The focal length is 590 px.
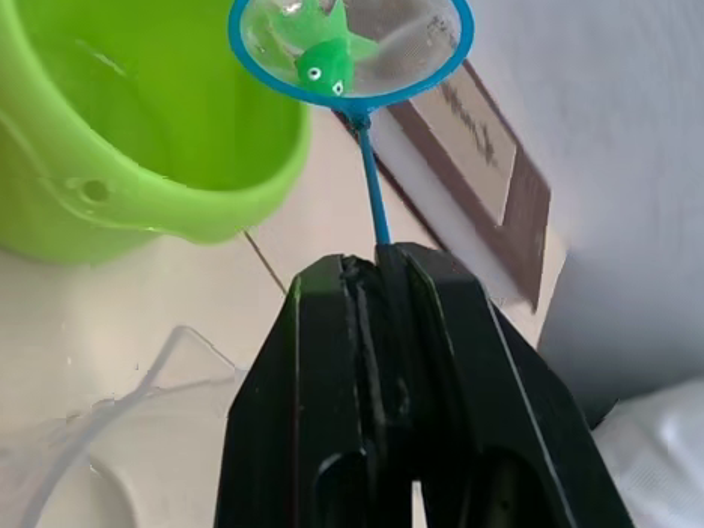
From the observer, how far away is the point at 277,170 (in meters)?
0.20

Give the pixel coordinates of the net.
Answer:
(349, 26)

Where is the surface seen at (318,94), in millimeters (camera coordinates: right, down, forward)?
(-10, -51, 174)

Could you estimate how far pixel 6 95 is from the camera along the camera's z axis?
0.14 metres

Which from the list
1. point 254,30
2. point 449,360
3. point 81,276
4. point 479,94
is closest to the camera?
point 449,360

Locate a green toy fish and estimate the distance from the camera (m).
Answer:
(321, 50), 0.179 m

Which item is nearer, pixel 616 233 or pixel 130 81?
pixel 130 81

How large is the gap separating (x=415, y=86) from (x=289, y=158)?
0.05 m

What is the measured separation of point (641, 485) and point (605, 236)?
27.3 centimetres

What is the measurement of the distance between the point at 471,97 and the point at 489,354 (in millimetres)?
514

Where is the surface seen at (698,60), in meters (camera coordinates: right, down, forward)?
(0.329, -0.193, 0.558)

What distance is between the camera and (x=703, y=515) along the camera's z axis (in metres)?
0.58

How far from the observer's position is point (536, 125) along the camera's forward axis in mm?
654

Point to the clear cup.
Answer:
(47, 492)

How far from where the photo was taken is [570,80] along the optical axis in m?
0.61

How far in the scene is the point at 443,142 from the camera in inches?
18.17

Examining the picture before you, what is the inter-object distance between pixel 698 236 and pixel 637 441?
0.23 metres

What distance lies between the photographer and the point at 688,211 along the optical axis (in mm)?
648

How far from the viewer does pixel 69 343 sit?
0.23 m
